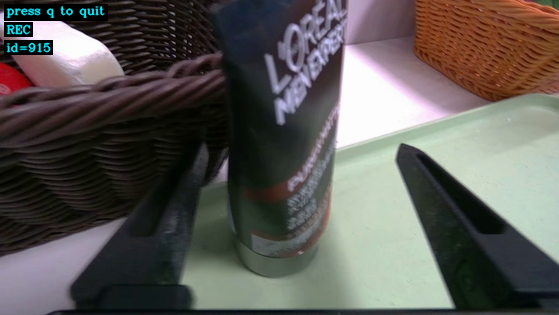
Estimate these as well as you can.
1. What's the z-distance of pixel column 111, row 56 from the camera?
~15.7 cm.
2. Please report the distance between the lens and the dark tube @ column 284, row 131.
~7.2 cm.
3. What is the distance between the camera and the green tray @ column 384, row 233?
~16.4 cm.
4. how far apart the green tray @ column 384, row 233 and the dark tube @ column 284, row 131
~12.2 cm.
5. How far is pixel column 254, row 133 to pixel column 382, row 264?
~12.1 cm.
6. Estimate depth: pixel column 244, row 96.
~6.4 cm.
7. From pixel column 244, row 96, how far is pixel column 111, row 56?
~13.4 cm.
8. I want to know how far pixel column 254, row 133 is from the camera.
~7.1 cm.
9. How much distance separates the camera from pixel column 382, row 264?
~15.1 cm.
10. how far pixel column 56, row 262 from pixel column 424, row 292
~18.8 cm.
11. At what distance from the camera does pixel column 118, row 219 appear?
~15.9 cm.
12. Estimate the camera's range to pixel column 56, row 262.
~14.2 cm.
